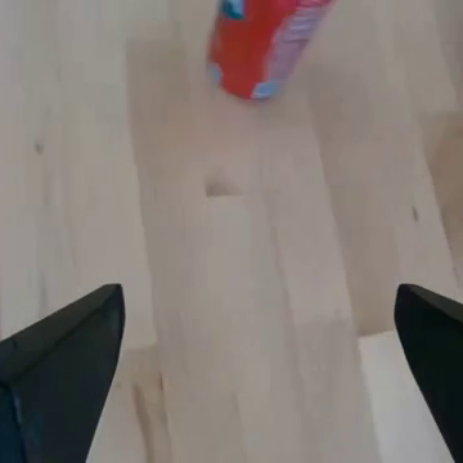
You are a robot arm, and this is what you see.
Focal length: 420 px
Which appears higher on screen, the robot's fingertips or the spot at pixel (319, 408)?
the robot's fingertips
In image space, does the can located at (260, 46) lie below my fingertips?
no
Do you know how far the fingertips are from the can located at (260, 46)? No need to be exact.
8 inches
